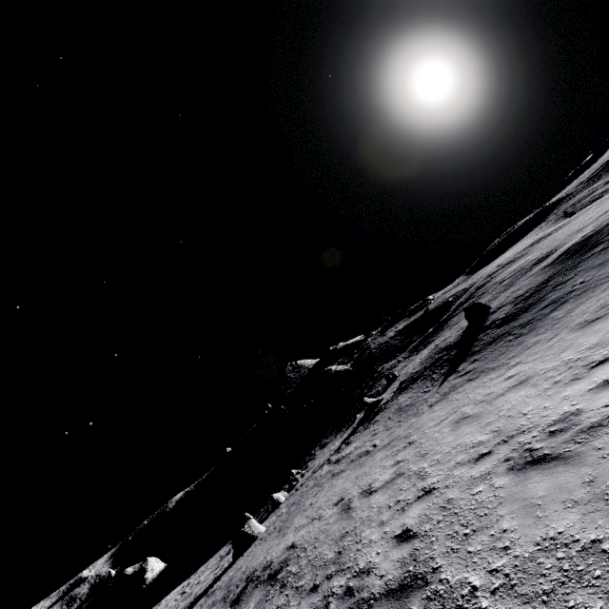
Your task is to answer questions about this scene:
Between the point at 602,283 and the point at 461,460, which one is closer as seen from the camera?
the point at 461,460

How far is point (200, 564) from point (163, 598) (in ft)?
11.9

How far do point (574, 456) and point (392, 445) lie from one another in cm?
805

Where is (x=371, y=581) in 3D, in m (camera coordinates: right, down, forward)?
(1.03, 4.25, 4.67)

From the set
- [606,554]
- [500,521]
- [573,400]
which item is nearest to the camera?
[606,554]

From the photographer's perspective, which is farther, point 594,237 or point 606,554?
point 594,237

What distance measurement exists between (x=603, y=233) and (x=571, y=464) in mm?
16583

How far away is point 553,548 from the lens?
2.94 meters

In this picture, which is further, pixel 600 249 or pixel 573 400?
pixel 600 249

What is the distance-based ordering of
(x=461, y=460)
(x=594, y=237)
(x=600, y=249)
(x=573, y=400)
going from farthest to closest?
(x=594, y=237), (x=600, y=249), (x=461, y=460), (x=573, y=400)

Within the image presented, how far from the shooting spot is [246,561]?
12336 mm

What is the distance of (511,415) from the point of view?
20.7 feet

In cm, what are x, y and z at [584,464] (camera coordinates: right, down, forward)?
(328, 187, 356)

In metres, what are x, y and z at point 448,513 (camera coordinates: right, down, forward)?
(2.25, 3.26, 4.75)

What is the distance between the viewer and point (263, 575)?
8867mm

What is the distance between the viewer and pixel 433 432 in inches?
357

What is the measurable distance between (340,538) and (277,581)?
7.06 feet

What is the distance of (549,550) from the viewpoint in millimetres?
2949

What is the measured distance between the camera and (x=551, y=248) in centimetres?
2111

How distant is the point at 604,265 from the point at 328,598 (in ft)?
45.6

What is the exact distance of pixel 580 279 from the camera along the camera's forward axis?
12.0 metres

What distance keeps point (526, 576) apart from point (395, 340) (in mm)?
44202

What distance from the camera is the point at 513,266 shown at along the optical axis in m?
25.8
